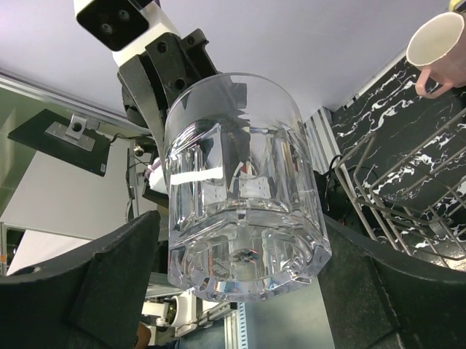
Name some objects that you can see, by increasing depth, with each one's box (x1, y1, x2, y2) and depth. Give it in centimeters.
- pink mug: [406, 12, 466, 99], 44.6 cm
- metal wire dish rack: [334, 109, 466, 271], 48.1 cm
- black flat monitor: [8, 109, 111, 177], 71.9 cm

